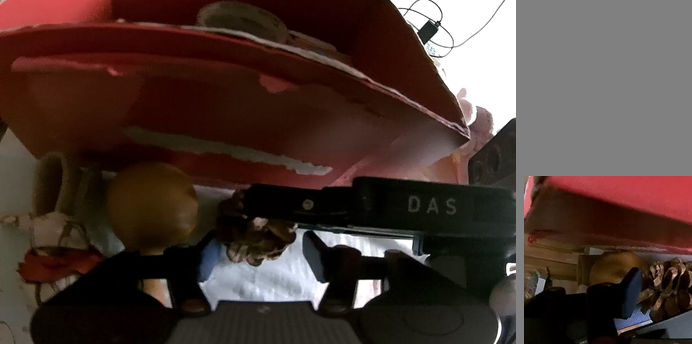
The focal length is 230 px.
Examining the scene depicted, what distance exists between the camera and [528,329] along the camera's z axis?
7.0 cm

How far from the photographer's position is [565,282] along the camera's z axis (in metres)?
2.39

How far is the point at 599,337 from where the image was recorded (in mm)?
68

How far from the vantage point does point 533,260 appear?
258.2 cm

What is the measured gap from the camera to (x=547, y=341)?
6.5 cm

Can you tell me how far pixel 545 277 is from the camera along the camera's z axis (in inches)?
99.36

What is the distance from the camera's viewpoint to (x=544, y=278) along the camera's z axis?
2467 millimetres
